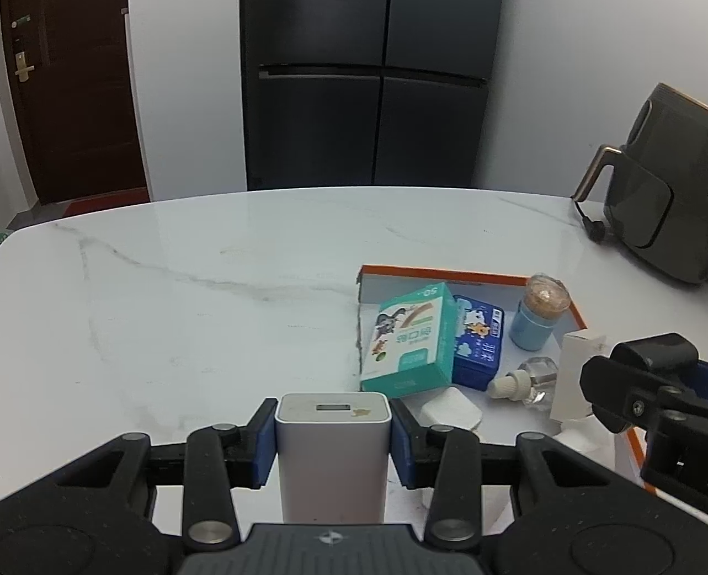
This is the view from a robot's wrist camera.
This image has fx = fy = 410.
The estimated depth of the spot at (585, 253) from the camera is 55.9 cm.
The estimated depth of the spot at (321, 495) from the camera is 12.5 cm.
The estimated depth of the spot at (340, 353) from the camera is 37.1 cm.
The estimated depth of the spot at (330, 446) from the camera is 12.1 cm.
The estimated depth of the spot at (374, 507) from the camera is 12.8 cm.
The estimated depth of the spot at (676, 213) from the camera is 46.8 cm.
